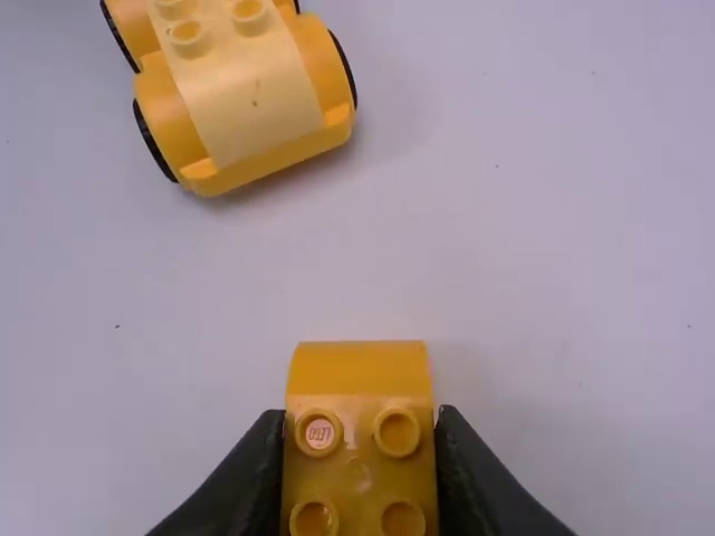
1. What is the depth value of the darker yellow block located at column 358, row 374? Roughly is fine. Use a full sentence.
The darker yellow block located at column 358, row 374 is at a depth of 9 centimetres.
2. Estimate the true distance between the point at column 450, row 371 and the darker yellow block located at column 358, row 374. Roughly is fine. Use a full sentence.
A straight line from the point at column 450, row 371 to the darker yellow block located at column 358, row 374 would be 3 centimetres long.
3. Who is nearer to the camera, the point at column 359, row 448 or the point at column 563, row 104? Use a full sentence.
Between the point at column 359, row 448 and the point at column 563, row 104, the one that comes first in depth is the point at column 359, row 448.
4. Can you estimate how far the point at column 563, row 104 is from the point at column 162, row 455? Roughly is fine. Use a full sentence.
The point at column 162, row 455 and the point at column 563, row 104 are 16 centimetres apart.
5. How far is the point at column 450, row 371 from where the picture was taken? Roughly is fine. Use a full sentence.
The range from the camera to the point at column 450, row 371 is 11 centimetres.
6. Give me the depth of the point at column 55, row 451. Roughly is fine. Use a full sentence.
In this image, the depth of the point at column 55, row 451 is roughly 11 centimetres.
